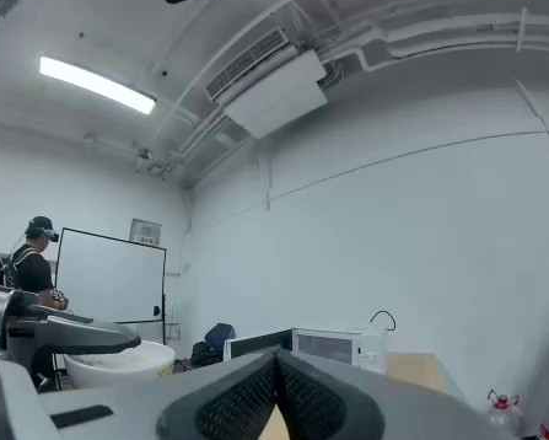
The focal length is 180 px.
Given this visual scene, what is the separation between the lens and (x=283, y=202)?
1749 mm

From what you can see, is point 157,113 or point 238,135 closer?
point 157,113

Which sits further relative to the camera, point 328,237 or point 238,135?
point 238,135

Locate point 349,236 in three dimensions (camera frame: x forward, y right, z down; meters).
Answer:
(1.267, 0.535, 0.107)

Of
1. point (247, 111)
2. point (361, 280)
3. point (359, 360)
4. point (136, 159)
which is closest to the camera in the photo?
point (359, 360)

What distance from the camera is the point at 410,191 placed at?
1092 mm

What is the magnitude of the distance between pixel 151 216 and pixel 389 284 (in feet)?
9.730

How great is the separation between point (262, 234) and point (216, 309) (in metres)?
1.036

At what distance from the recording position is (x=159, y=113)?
1.873m

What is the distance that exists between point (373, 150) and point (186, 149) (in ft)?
7.213

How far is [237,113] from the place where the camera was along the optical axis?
1.685 m

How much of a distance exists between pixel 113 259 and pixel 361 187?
92.87 inches

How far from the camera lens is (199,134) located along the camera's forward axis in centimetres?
214.8

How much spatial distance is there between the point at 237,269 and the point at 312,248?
2.871 feet

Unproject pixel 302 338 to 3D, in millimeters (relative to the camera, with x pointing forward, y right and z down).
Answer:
(718, 128, 530)

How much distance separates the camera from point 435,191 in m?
0.989

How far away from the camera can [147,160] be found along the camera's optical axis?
2.401m

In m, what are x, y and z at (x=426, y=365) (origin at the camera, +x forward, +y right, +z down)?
(0.564, 0.757, 0.672)

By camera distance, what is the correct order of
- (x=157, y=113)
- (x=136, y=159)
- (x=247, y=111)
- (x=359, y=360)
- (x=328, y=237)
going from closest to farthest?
(x=359, y=360) < (x=328, y=237) < (x=247, y=111) < (x=157, y=113) < (x=136, y=159)

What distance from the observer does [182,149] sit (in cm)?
232.8

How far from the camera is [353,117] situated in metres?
1.559

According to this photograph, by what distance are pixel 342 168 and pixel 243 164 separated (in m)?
1.303

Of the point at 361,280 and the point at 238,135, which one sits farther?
the point at 238,135
